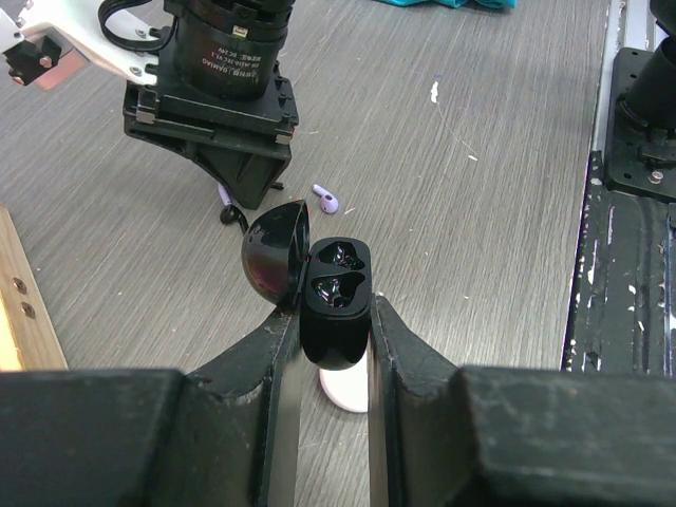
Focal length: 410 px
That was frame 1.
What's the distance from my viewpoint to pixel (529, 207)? 0.337 meters
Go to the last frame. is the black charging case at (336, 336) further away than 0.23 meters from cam Nope
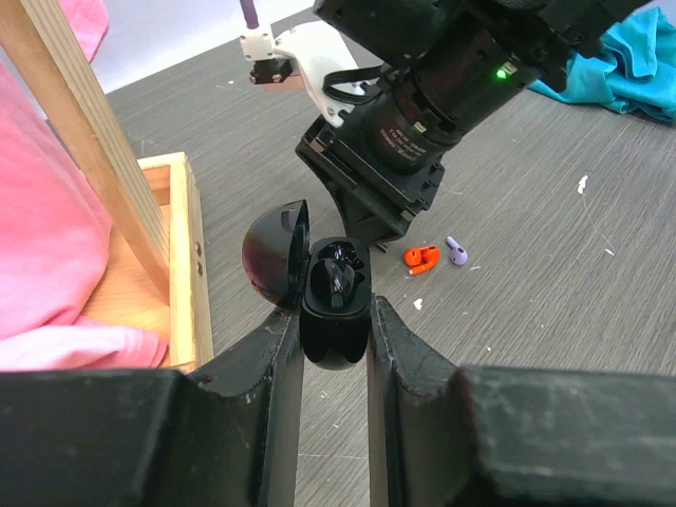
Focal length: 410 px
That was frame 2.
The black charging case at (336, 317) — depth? 0.111 meters
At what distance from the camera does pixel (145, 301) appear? 0.335 meters
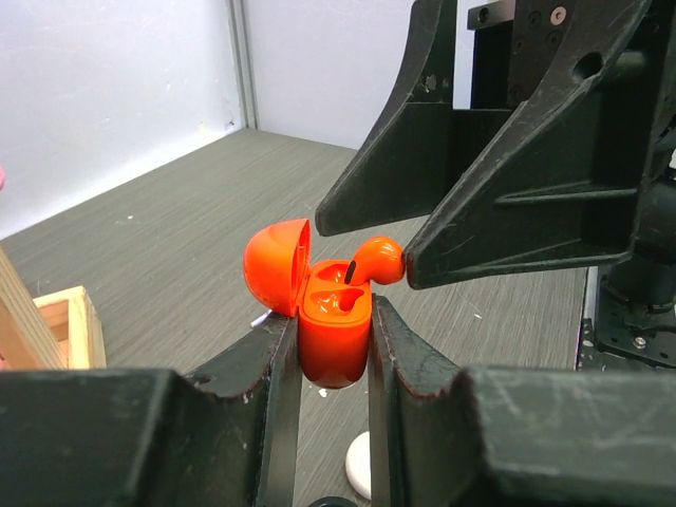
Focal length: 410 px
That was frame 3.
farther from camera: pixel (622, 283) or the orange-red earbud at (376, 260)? Pixel (622, 283)
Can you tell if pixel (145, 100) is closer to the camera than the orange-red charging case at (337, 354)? Nope
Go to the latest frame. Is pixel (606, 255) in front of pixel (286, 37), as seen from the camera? Yep
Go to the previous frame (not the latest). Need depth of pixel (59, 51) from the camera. 0.187 meters
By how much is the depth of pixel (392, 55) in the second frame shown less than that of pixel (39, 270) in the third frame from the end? 0.100 meters
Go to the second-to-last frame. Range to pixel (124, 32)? 0.561 meters
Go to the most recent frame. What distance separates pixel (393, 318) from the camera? 0.117 meters
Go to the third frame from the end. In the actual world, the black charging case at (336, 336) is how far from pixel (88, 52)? 0.203 meters
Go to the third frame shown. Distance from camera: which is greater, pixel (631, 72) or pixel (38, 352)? Pixel (38, 352)
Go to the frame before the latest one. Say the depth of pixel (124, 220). 0.255 meters
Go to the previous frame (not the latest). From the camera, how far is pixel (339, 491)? 0.251 meters
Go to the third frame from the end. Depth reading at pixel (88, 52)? 0.210 meters
